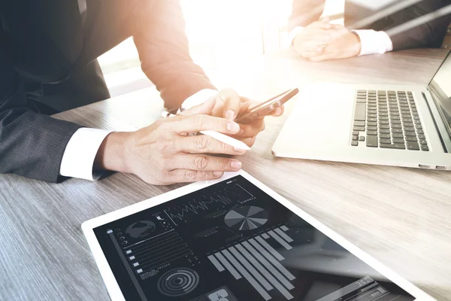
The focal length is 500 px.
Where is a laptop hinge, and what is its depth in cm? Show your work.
Position in the image: (437, 126)
Edges: (423, 92), (449, 152)
Apparent span = √((449 − 423)² + (152 − 92)²) = 65 px
Physical span ≈ 8.6 cm
Distance = focal length × physical span / apparent span = 500 × 8.6 / 65 = 66.2 cm
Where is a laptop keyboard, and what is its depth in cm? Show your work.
Position in the image: (387, 121)
Edges: (355, 107), (425, 137)
Apparent span = √((425 − 355)² + (137 − 107)²) = 76 px
Physical span ≈ 10.8 cm
Distance = focal length × physical span / apparent span = 500 × 10.8 / 76 = 71.1 cm
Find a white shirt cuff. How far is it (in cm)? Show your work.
Position in the image: (83, 153)
Edges: (71, 177), (94, 129)
Apparent span = √((94 − 71)² + (177 − 129)²) = 53 px
Physical span ≈ 7.4 cm
Distance = focal length × physical span / apparent span = 500 × 7.4 / 53 = 69.8 cm
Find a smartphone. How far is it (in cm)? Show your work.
Position in the image: (266, 107)
Edges: (237, 123), (298, 89)
Apparent span = √((298 − 237)² + (123 − 89)²) = 70 px
Physical span ≈ 9.4 cm
Distance = focal length × physical span / apparent span = 500 × 9.4 / 70 = 67.1 cm
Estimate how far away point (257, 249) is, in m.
0.53
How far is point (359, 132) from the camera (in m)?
0.69
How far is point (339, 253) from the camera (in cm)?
51.7
